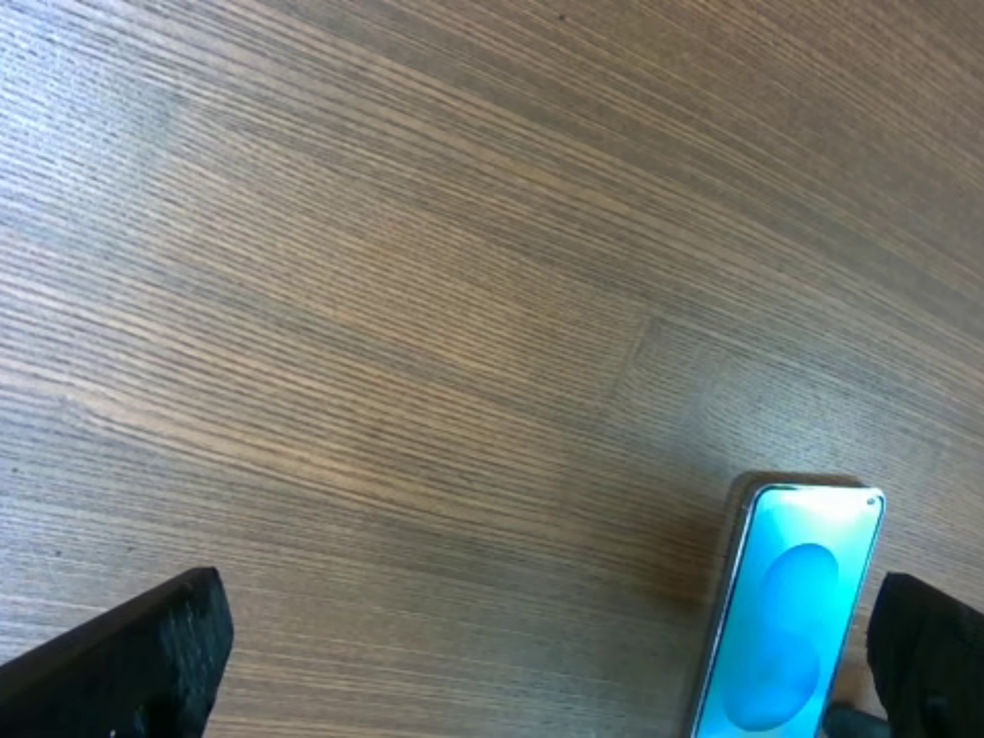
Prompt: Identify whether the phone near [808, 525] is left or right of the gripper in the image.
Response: right

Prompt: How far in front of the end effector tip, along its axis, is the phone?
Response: 159 millimetres

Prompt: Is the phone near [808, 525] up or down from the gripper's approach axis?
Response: down

